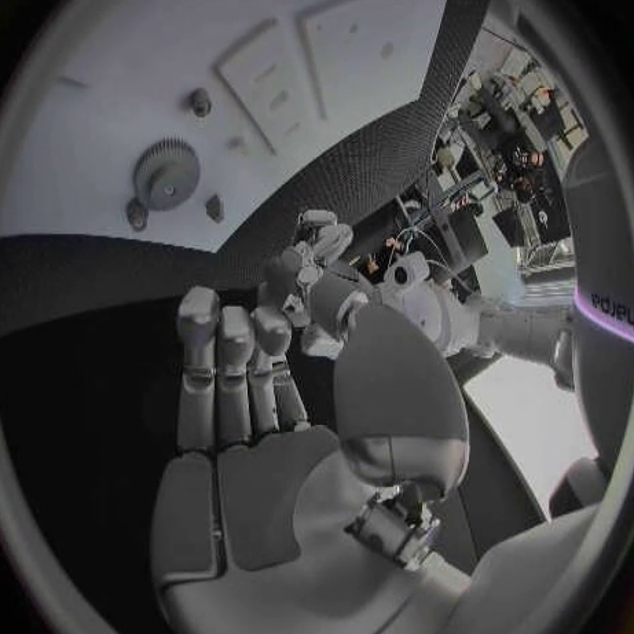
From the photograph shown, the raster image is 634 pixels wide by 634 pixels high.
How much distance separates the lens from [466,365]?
2.050 meters

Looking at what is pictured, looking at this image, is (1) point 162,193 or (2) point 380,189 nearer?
(1) point 162,193

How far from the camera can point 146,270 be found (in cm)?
19.4

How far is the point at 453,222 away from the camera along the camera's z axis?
3.128 feet

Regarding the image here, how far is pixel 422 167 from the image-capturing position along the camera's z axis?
423mm

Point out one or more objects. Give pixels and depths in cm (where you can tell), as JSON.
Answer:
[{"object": "gear", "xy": [165, 172], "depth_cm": 10.1}, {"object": "task board", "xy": [194, 88]}]

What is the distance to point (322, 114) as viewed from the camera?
0.523ft

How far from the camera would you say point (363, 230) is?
1291 millimetres

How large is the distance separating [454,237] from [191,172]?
1.321 m

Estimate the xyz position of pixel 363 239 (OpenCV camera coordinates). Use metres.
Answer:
(0.355, -0.467, 1.342)

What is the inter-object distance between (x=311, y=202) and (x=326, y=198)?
0.127ft

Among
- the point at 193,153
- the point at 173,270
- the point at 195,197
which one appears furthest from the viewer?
the point at 173,270

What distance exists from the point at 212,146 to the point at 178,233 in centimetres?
10.8

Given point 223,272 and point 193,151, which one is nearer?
point 193,151

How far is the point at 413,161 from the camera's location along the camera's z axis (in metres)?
0.372

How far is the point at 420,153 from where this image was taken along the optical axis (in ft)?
1.137

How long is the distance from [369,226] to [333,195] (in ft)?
3.369

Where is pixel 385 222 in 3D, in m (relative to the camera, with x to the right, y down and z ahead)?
(0.510, -0.562, 1.259)
